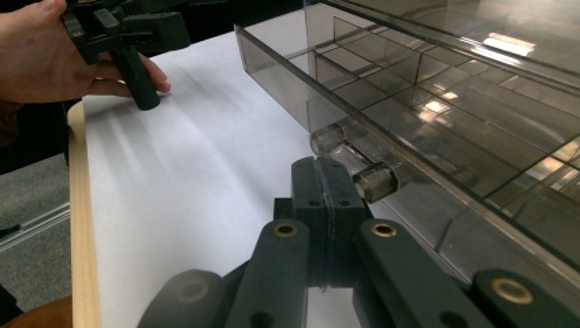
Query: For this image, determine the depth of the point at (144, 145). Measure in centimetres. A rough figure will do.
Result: 27 centimetres
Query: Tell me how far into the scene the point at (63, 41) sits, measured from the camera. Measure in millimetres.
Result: 258 millimetres
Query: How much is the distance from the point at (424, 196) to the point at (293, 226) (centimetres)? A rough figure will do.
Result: 4 centimetres
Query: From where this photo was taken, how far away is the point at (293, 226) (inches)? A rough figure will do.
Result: 3 inches
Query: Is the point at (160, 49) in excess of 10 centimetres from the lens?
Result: yep
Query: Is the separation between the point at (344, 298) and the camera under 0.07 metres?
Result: nope
